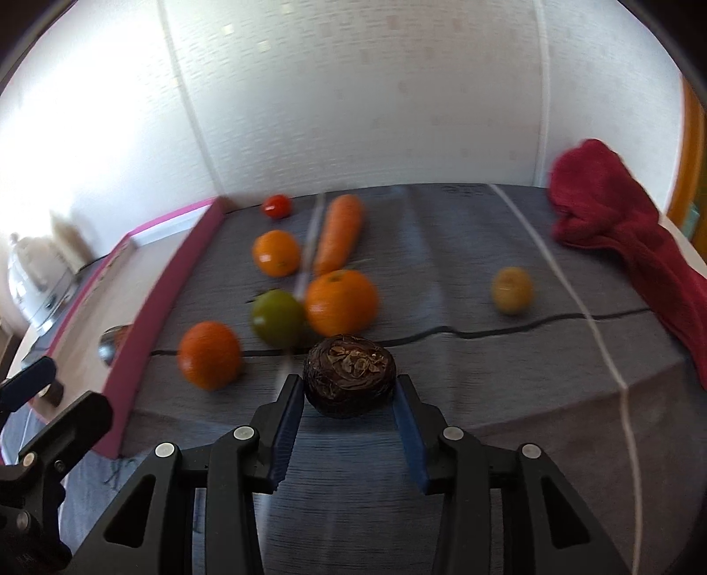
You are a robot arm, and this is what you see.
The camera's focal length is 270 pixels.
Is the dark wrinkled fruit at (349, 376) nearer than 2.1 in to the camera or not?
nope
How far is the surface at (236, 202) beyond the surface at (266, 436) as seen from the camera, in inches?
8.9 in
Estimate how far from the lens the surface at (326, 525) is. Use inches.
3.5 in
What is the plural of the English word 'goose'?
Geese
In this image, which is closer: the surface at (404, 266) or the surface at (363, 526)?
the surface at (363, 526)
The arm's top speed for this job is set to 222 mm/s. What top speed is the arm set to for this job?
The arm's top speed is set to 222 mm/s.
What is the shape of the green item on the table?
Roughly round, like a ball
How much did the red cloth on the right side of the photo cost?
Can't tell from the photo.
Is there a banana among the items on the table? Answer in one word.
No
